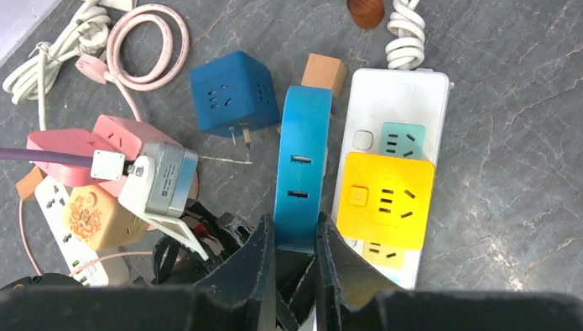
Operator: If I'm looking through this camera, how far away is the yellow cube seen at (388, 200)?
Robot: 238 millimetres
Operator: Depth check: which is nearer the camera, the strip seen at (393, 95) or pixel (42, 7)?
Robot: The strip seen at (393, 95)
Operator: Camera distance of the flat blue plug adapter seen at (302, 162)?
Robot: 127 millimetres
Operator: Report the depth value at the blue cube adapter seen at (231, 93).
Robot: 321 millimetres
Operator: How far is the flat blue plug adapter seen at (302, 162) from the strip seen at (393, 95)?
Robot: 197 millimetres
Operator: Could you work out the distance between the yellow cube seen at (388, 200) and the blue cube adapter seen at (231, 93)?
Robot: 167 millimetres
